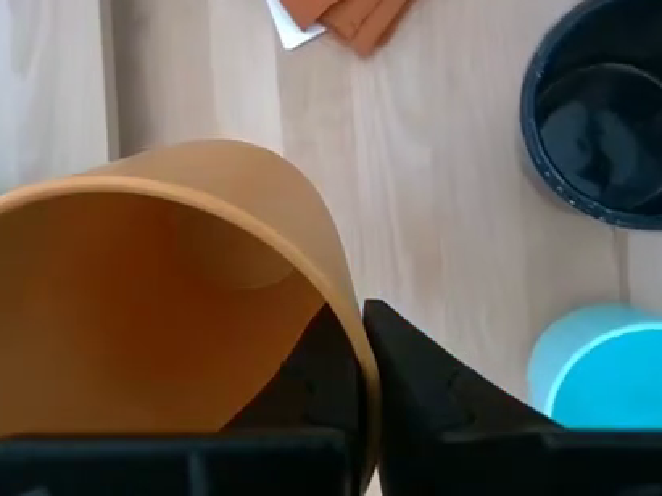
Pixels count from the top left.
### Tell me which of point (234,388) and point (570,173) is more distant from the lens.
Point (570,173), by depth.

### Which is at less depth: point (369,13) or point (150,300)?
Pretty sure it's point (150,300).

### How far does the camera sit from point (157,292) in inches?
Point (157,292) sits about 6.2 inches away.

